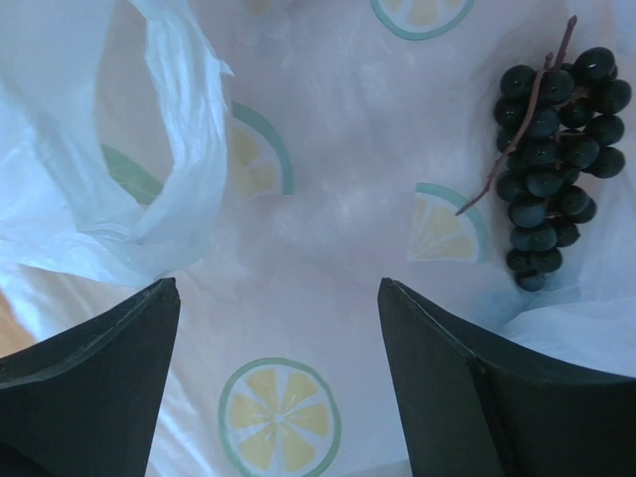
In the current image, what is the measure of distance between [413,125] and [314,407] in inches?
8.48

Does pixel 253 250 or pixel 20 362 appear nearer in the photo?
pixel 20 362

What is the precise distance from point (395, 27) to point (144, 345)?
0.208 meters

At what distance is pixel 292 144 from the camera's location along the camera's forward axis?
0.794 feet

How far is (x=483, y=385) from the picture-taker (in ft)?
0.243

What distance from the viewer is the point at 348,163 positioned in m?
0.255

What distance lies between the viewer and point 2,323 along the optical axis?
23.5cm

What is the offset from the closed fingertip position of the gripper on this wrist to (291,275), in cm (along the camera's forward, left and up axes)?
(12.5, 0.3, -0.7)

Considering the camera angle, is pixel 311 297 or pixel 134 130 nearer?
pixel 134 130

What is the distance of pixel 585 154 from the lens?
0.820 ft

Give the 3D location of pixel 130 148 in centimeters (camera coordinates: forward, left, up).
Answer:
(22.2, 10.1, 4.9)

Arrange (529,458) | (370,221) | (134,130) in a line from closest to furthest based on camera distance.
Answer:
1. (529,458)
2. (134,130)
3. (370,221)

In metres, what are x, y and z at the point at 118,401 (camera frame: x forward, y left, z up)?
(0.091, 0.045, -0.037)

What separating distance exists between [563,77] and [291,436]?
30.0 cm

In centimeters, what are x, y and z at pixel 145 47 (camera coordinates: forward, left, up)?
(20.5, 8.6, 9.6)

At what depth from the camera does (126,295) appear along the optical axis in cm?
25.0

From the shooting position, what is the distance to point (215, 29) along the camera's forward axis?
0.687 ft

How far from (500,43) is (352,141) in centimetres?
10.2

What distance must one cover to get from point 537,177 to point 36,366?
26.6cm

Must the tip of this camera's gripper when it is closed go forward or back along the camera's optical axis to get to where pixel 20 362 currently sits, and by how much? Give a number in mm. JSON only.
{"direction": "back", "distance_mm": 76}

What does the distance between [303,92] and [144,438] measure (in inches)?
7.32

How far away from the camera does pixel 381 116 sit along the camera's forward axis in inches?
9.84

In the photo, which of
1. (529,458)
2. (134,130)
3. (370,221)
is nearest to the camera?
(529,458)

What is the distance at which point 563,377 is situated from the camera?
6.6cm

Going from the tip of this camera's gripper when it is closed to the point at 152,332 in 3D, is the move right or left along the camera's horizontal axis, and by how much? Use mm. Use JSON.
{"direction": "left", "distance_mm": 32}

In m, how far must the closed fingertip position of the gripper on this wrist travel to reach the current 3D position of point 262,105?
0.121

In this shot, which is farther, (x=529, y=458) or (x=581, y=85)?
(x=581, y=85)
